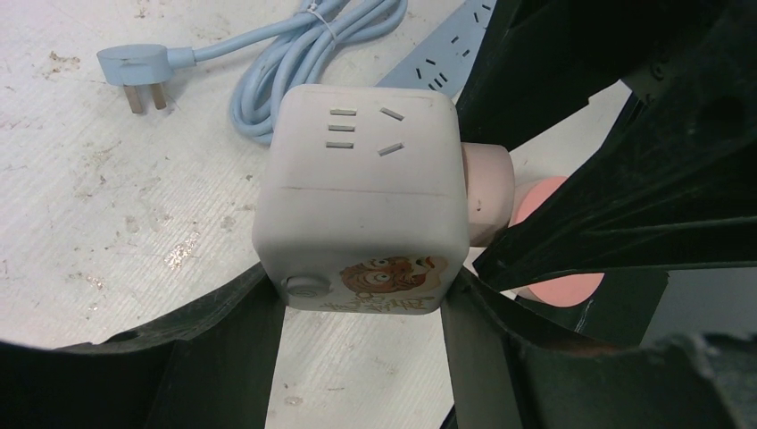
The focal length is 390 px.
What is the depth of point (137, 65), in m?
0.211
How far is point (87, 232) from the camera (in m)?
0.230
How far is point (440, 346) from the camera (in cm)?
29.6
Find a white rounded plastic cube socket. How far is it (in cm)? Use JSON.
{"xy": [361, 225], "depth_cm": 9.4}
